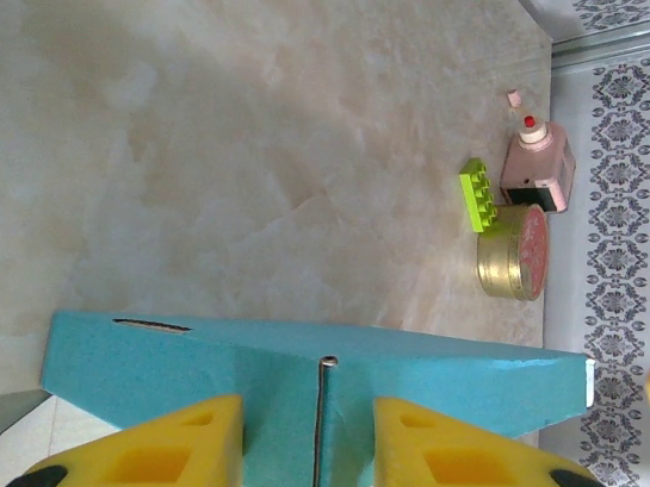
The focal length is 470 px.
Input: Is the green block near (477, 195) less than 20cm out from the lens? Format: JSON
Output: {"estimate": false}
Input: How far from the camera would you say the tin near (513, 251) is? Report lengths in cm. Round it. Format: JSON
Output: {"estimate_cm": 45}
Input: Guess how far the pink bottle near (537, 169) is from the lens. Report lengths in cm. Round it. Format: JSON
Output: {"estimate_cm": 49}
Input: Need the closer of point (179, 175) and point (517, 430) to the camera. Format: JSON
Output: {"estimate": "point (517, 430)"}
Input: Could you estimate how far point (483, 86) is from the camera? Report lengths in cm. Round it. Format: JSON
Output: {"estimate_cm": 47}
Input: In this picture, how far from the camera is point (106, 454)? Report lengths in cm. Round it. Format: JSON
Output: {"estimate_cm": 7}
Input: Find the depth of point (449, 247). Report lengths in cm. Round it. Format: JSON
Output: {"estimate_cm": 42}
Input: Say the depth of point (153, 243). Report lengths in cm. Round it. Format: JSON
Output: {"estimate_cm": 20}
